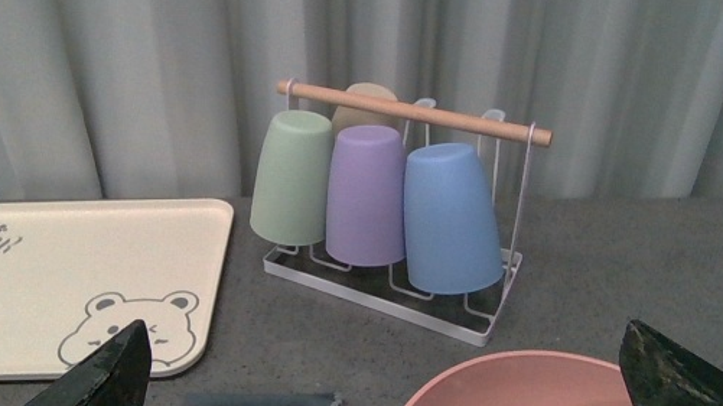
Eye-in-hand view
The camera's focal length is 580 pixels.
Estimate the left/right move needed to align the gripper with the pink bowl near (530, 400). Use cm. right by 11.5 cm
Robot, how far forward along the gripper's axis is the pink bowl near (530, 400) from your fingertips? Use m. 0.167 m
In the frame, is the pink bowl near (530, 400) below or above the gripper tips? below
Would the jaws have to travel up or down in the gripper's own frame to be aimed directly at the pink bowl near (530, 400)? down
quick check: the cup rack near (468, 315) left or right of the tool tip right
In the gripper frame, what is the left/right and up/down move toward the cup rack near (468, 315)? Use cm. right by 11.6 cm, down by 26.8 cm
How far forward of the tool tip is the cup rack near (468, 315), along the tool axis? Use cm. 31.6 cm
